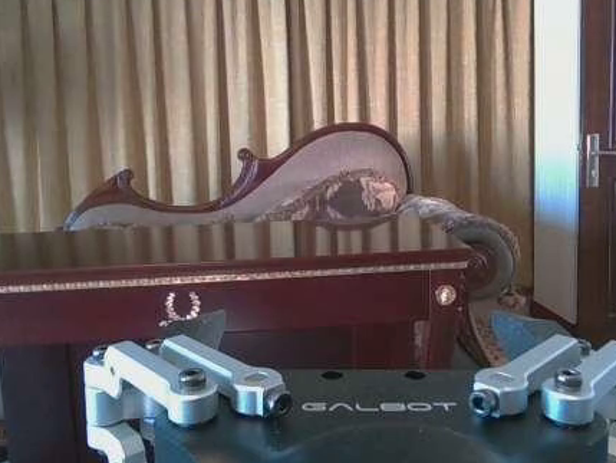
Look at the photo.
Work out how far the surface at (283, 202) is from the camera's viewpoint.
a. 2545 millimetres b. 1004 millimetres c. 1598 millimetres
a
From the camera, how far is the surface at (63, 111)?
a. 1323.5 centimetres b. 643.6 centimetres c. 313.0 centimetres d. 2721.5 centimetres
c
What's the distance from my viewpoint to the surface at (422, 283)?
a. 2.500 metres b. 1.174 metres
b
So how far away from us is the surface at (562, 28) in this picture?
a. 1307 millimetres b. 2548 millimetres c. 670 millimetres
b
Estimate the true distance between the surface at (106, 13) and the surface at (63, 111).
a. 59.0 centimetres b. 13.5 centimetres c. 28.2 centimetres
a
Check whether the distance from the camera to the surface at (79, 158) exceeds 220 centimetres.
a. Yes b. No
a
